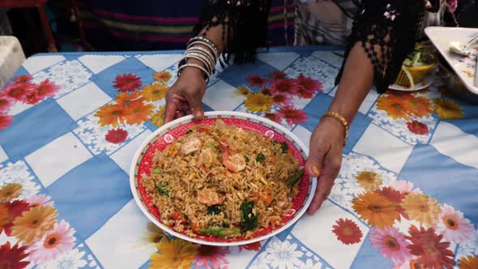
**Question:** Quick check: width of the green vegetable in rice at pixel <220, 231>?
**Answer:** 1.4 centimeters

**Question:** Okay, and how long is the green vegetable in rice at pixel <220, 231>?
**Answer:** 5.8 centimeters

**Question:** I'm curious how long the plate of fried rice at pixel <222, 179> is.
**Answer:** 29.8 centimeters

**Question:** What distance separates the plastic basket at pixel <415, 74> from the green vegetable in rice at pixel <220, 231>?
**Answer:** 54.7 centimeters

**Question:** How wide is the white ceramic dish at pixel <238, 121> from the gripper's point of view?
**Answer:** 32.3 centimeters

